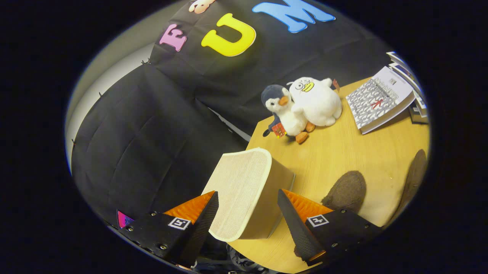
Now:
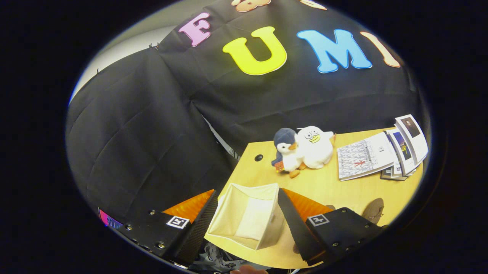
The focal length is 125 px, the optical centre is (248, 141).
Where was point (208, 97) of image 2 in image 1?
[208, 89]
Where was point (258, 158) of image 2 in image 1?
[266, 133]
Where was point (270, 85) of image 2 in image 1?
[253, 58]
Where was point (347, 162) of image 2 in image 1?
[362, 106]
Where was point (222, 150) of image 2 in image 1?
[238, 138]
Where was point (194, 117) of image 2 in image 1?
[201, 111]
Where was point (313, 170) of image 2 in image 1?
[324, 129]
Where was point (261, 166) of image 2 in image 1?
[268, 140]
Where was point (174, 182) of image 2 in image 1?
[193, 175]
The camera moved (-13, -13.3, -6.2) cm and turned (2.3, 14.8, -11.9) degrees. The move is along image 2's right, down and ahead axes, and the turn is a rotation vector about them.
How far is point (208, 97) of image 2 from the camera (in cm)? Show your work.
Same point in image 1: (208, 89)
Lens distortion: too large to triangulate
Depth by eye ≈ 85.4 cm
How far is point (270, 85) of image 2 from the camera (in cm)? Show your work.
Same point in image 1: (253, 58)
Lens distortion: too large to triangulate
Depth by eye ≈ 63.3 cm
